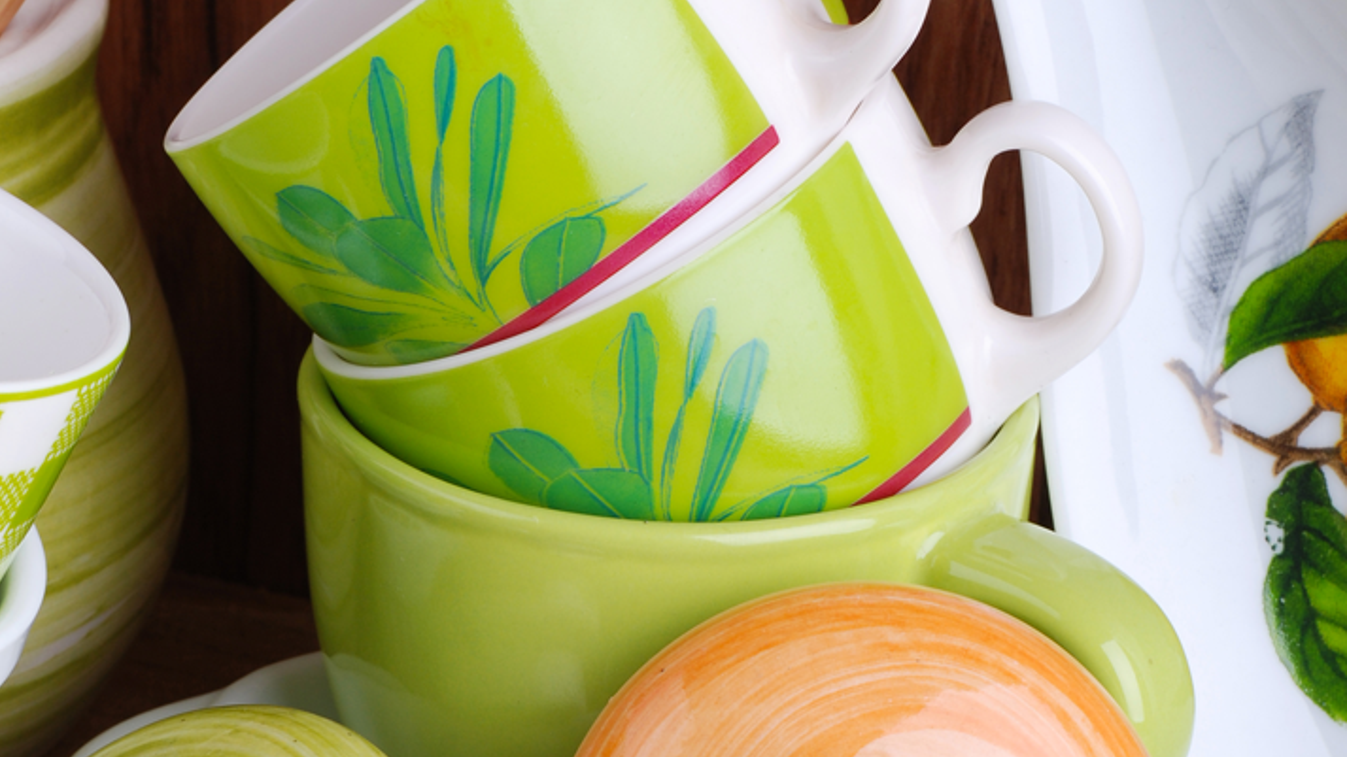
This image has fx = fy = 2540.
the white cup handle at pixel column 1075, row 323 - width:
25 millimetres
the white cup handle at pixel column 1075, row 323 observed depth:
345 millimetres
the white cup handle at pixel column 1075, row 323 size along longest axis:
39 millimetres
